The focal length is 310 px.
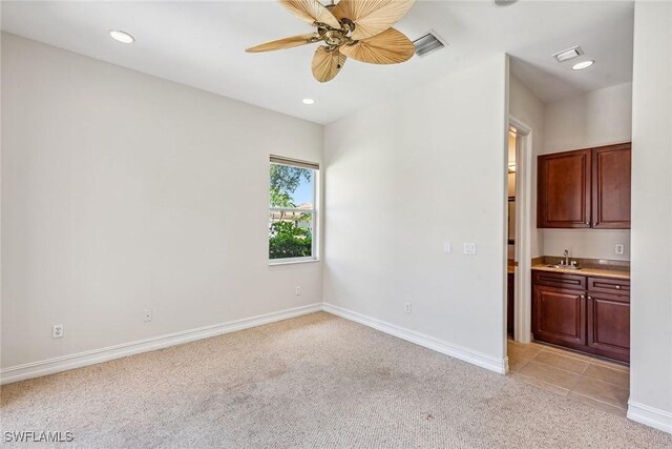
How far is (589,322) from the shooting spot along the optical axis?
3.19m

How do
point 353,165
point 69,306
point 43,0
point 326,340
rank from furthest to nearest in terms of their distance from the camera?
point 353,165 → point 326,340 → point 69,306 → point 43,0

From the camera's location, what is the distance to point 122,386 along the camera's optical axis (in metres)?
2.58

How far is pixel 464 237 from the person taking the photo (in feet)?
10.4

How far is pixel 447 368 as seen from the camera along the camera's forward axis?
2.94 metres

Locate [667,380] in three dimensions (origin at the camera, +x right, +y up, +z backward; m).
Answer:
(2.14, -1.01, -2.03)

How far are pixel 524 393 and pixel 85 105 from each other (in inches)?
181

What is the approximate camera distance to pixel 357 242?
4359 millimetres

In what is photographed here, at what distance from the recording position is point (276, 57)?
2.93 m

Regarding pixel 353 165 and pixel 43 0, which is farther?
pixel 353 165

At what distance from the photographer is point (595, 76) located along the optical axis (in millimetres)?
3207

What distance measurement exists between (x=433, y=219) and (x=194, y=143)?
2.84 m

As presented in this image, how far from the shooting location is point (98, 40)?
269 centimetres

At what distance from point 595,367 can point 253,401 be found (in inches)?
123

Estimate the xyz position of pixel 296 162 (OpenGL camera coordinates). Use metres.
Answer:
(-0.58, 0.92, -4.64)

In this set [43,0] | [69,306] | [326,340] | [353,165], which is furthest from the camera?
[353,165]

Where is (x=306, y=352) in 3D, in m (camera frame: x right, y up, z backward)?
(-0.31, -1.34, -3.29)

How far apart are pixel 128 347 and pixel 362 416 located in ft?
8.21

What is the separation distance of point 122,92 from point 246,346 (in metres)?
2.92

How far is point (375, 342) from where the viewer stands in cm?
358

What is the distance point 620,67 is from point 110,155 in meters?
4.99

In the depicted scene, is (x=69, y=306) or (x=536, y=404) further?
(x=69, y=306)

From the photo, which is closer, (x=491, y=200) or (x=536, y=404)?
(x=536, y=404)
